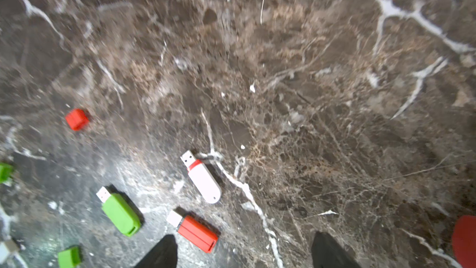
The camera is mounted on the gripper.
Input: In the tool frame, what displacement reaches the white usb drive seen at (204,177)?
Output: Left 0.043 m, down 0.028 m and forward 0.085 m.
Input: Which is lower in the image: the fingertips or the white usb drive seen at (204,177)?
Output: The fingertips.
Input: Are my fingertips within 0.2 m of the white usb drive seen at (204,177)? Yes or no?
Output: Yes.
